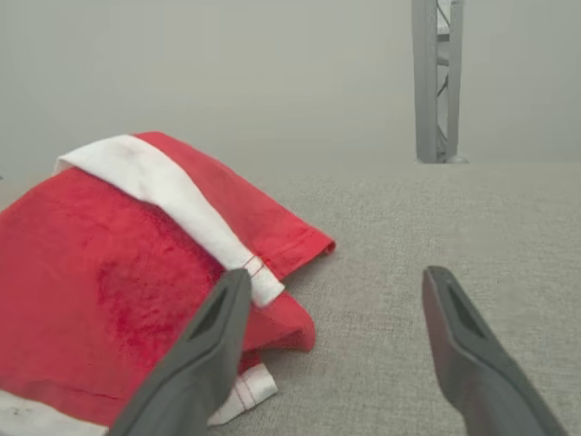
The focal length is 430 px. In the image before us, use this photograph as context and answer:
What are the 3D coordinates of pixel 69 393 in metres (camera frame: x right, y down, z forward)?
(-0.085, 0.067, 0.173)

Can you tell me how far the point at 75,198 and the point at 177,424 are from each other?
0.426 feet

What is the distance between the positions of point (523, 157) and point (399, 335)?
54.9cm

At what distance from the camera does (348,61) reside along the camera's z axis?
644 mm

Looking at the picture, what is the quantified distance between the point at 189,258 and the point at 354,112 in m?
0.563

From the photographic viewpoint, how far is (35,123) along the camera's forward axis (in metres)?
0.907

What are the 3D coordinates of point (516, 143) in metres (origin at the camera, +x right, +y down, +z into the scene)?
(0.354, -0.117, 0.634)

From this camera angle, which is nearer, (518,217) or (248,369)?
(248,369)

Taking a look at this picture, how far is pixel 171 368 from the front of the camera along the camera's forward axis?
0.253ft

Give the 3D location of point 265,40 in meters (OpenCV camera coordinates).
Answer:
(-0.039, -0.279, 0.666)

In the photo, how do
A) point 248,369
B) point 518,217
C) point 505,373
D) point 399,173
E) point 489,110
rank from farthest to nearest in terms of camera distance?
point 489,110, point 399,173, point 518,217, point 248,369, point 505,373

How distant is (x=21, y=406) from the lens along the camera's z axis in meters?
0.180

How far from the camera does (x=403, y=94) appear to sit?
647 millimetres

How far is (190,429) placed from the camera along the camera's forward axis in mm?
73

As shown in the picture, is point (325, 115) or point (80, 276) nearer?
point (80, 276)

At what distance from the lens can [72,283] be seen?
0.550 feet

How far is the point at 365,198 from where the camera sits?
355 mm

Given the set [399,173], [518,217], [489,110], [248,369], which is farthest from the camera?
[489,110]

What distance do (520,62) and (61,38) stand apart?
2.513ft

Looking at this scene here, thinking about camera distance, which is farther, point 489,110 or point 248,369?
point 489,110

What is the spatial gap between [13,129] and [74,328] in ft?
3.109

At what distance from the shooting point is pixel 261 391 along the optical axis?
0.660 feet

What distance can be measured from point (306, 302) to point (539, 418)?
191 millimetres
